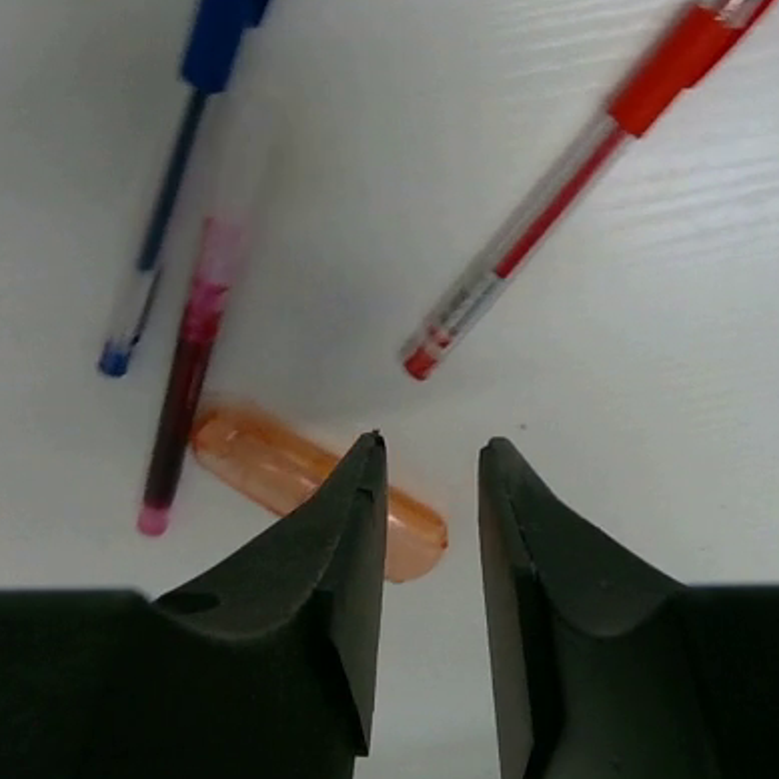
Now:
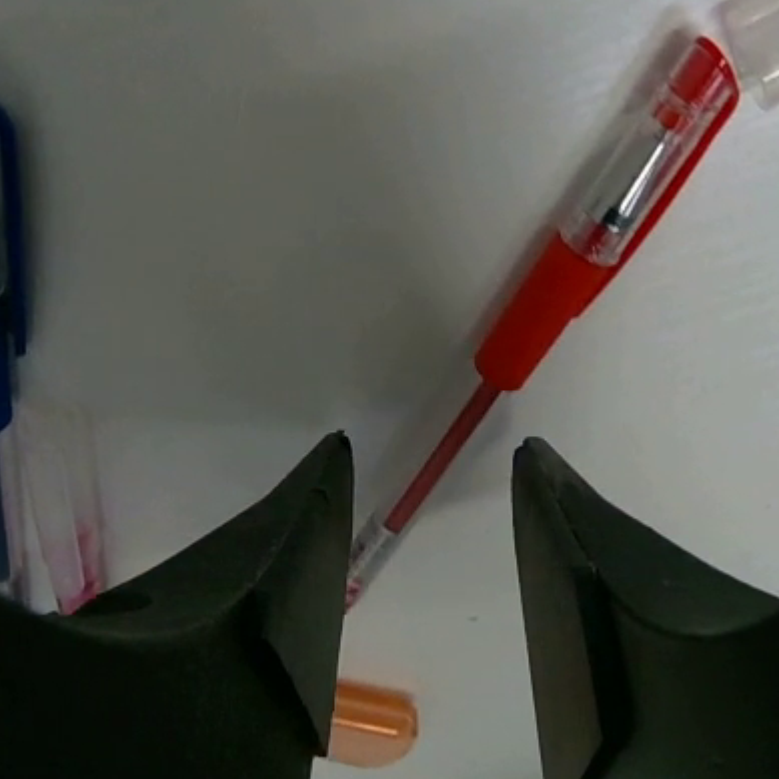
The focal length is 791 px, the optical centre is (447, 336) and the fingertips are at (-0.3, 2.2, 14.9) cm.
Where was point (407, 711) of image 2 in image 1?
[440, 526]
